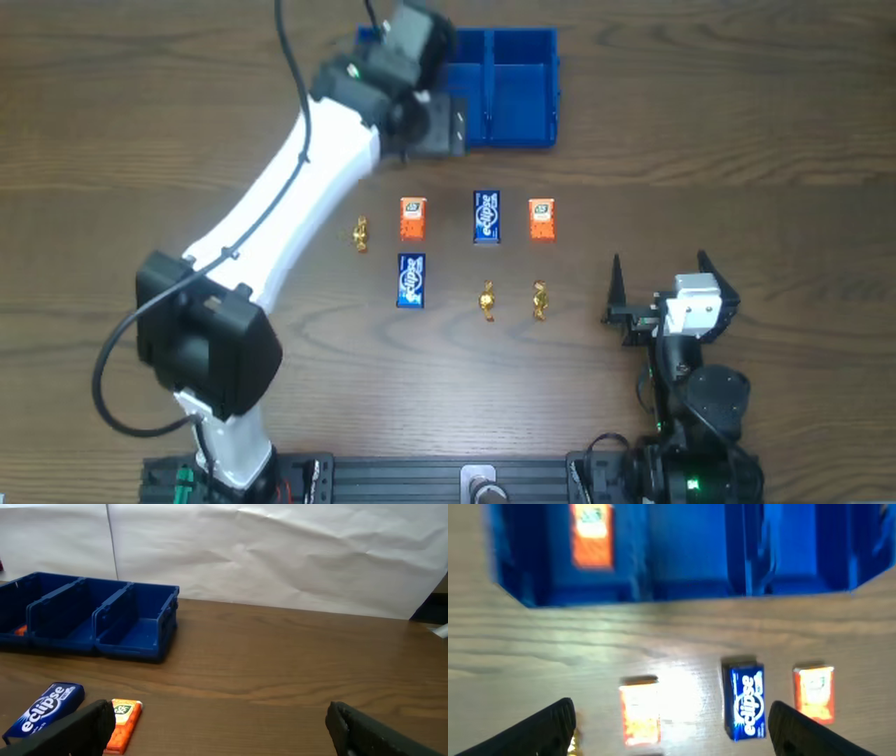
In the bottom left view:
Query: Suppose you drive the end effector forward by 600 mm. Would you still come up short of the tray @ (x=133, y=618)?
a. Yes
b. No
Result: b
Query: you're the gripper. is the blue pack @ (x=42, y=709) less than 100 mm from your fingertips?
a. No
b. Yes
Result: a
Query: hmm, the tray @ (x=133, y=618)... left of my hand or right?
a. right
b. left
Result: b
